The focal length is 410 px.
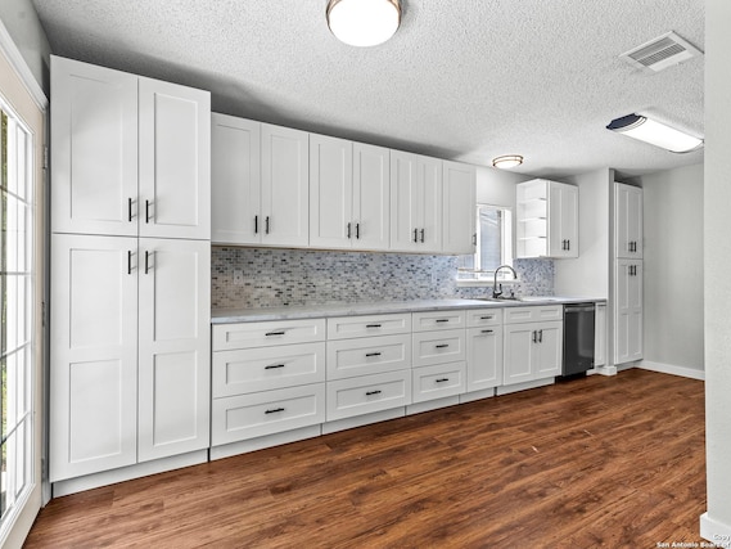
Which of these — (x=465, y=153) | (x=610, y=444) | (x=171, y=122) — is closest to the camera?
(x=171, y=122)

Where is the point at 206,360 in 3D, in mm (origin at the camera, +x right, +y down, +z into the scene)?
(-970, 524, 2461)

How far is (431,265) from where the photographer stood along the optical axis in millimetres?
4436

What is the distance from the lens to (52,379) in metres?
2.03

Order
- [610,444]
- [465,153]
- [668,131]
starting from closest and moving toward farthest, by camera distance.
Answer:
[610,444]
[668,131]
[465,153]

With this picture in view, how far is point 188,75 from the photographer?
2546 mm

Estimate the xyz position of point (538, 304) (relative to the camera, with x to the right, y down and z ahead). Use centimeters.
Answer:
(179, 31, 426)

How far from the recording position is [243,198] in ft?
9.62

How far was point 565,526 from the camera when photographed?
1.92 metres

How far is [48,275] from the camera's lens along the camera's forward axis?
203 centimetres

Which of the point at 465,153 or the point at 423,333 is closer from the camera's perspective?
the point at 423,333

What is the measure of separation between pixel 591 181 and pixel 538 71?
304 cm

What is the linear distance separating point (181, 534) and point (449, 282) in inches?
136

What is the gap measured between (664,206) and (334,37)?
4858mm

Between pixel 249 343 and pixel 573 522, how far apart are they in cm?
199

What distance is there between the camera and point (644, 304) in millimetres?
5350

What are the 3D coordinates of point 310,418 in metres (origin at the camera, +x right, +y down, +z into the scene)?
(-0.39, 1.01, 2.86)

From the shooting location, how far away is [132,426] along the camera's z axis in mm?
2225

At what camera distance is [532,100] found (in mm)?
2993

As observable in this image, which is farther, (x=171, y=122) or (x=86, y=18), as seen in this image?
(x=171, y=122)

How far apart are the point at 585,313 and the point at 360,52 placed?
12.8 feet

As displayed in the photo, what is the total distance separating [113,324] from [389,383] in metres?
1.97

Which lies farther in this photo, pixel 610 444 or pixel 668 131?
pixel 668 131
